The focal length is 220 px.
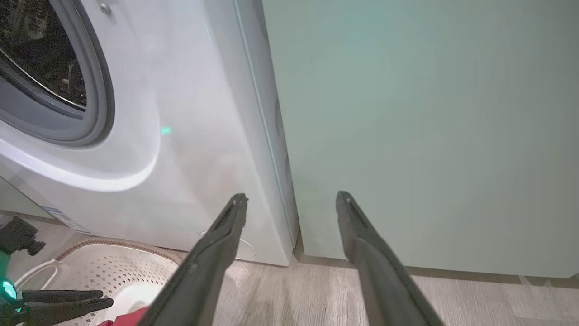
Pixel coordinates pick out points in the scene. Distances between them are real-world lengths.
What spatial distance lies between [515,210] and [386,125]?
0.614ft

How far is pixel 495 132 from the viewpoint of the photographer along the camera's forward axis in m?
0.17

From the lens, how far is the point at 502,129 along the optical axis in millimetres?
172

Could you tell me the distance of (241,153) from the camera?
0.24 meters

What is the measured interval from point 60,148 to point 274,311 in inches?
18.14

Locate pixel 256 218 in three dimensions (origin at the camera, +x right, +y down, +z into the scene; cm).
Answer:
(-4.7, 8.1, 32.8)

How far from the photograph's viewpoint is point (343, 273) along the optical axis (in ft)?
1.46

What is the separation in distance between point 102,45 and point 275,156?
0.670 ft

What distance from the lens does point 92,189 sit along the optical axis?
375mm

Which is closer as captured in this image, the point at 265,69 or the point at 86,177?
the point at 265,69

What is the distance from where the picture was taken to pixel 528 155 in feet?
0.60

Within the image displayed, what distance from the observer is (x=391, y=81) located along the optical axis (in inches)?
6.44

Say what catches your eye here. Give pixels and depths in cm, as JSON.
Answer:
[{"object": "pale green cabinet", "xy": [406, 136], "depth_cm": 19.2}, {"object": "white washing machine", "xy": [180, 159], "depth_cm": 26.5}]

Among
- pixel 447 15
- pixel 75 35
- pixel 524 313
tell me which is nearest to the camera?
pixel 447 15

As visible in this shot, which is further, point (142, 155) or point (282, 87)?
point (142, 155)

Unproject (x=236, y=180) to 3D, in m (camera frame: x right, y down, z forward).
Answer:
(-0.064, 0.020, 0.273)

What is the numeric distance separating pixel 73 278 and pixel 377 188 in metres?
0.56

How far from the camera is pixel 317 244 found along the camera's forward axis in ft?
1.17
